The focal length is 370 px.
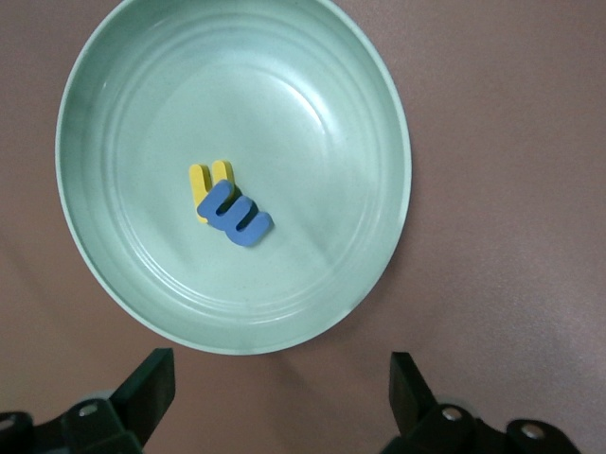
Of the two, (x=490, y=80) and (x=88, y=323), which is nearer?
(x=490, y=80)

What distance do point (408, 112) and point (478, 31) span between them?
1.91 inches

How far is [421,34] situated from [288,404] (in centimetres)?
22.8

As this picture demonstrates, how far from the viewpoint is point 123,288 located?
221mm

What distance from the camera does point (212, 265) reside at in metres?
0.224

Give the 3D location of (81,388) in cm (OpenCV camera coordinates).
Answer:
(-16.8, 11.8, 27.3)

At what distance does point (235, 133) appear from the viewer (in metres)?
0.209

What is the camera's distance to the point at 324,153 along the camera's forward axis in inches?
7.83

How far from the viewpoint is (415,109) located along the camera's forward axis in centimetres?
18.9

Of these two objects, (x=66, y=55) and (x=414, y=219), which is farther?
(x=66, y=55)

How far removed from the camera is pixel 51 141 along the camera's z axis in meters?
0.242

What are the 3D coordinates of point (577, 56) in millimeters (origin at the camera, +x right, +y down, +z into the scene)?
(126, -82, 170)

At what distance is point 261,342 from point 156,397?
7.7cm

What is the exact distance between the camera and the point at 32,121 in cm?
24.3

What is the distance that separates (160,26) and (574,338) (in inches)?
10.87

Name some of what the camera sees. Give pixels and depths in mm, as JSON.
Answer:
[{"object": "yellow letter", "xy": [204, 180], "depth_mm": 207}, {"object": "green plate", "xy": [283, 95], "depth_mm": 199}]

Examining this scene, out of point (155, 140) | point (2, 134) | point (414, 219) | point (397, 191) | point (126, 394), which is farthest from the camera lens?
point (2, 134)

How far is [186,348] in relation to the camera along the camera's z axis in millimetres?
246
